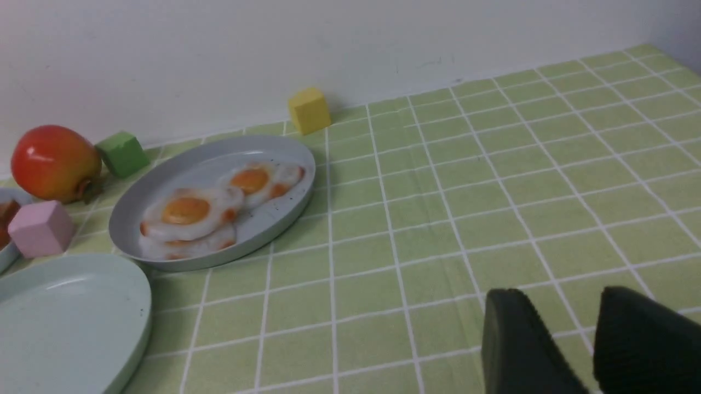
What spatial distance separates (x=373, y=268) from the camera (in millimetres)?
357

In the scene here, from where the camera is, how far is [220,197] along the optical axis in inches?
17.28

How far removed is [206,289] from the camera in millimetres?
374

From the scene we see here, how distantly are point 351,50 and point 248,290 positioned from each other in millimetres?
300

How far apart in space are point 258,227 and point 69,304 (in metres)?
0.155

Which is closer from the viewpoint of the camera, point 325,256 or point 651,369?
point 651,369

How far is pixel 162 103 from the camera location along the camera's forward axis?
1.866ft

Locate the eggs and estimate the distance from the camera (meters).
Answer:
(189, 213), 0.420 meters

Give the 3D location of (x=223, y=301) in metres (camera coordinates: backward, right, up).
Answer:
(-0.361, -0.100, -0.069)

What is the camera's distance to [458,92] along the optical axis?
21.48 inches

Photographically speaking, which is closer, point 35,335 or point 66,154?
point 35,335

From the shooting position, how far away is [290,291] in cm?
35.5

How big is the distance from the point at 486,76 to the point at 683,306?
35.1 cm

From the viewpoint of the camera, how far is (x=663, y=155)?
390 millimetres

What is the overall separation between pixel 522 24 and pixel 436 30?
0.092 m

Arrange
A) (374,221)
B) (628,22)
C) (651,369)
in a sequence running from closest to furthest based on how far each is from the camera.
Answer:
(651,369) → (374,221) → (628,22)

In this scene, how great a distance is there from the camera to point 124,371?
1.009ft

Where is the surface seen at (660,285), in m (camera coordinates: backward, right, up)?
(-0.297, 0.178, -0.047)
